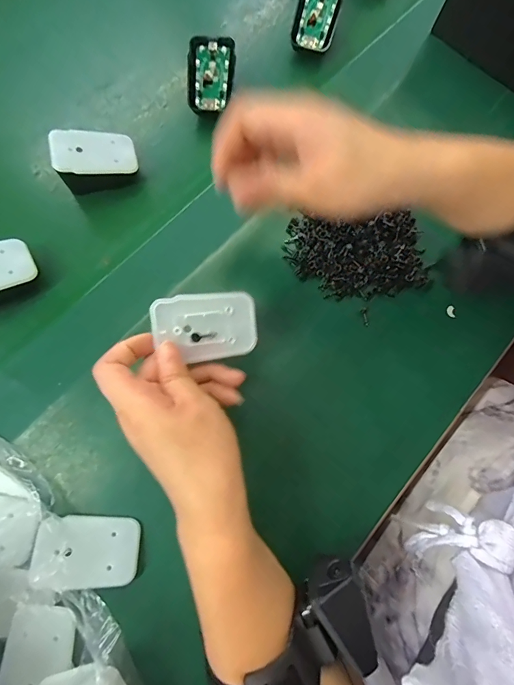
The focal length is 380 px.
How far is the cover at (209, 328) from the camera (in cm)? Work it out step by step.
Opposite edges: (151, 333), (256, 322)
Physical size ≈ 7.2 cm
Size in pixels = √((256 − 151)² + (333 − 322)²) = 106 px
Depth = focal length × physical size / size in pixels = 380 × 7.2 / 106 = 25.8 cm
